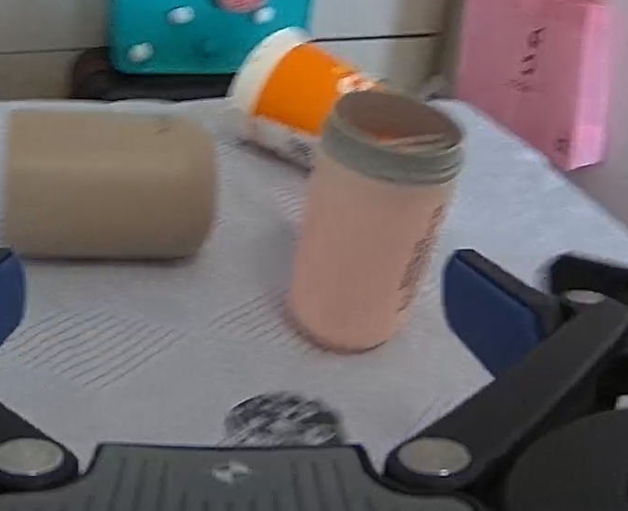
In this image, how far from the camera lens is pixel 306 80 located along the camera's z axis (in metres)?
0.430

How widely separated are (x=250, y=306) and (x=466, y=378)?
0.365 ft

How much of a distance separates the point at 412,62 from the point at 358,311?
46.08 inches

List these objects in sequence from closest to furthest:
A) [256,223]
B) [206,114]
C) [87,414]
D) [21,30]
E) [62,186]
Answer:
[87,414] → [62,186] → [256,223] → [206,114] → [21,30]

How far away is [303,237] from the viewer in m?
0.306

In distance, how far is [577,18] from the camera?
0.931m

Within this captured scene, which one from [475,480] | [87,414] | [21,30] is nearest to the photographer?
[475,480]

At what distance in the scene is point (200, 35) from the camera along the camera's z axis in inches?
36.27

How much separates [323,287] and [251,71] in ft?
0.626

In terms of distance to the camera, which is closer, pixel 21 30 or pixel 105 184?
pixel 105 184

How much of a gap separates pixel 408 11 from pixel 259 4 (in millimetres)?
503

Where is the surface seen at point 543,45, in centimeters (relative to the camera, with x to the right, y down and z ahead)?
(37.2, -31.5, 102.3)

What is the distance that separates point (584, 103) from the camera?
0.970 m

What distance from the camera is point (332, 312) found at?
0.312 metres

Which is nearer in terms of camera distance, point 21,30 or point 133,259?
point 133,259

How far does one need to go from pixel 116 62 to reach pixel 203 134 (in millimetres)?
648

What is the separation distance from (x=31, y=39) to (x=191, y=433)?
915mm

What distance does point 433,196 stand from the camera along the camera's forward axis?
27.3cm

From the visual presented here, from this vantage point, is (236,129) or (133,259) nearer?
(133,259)

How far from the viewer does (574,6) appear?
0.932m

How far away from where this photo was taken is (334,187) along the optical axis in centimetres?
27.9

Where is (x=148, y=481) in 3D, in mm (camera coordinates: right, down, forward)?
(-15, 22, 62)

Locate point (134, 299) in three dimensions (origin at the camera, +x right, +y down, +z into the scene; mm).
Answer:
(-86, 23, 331)
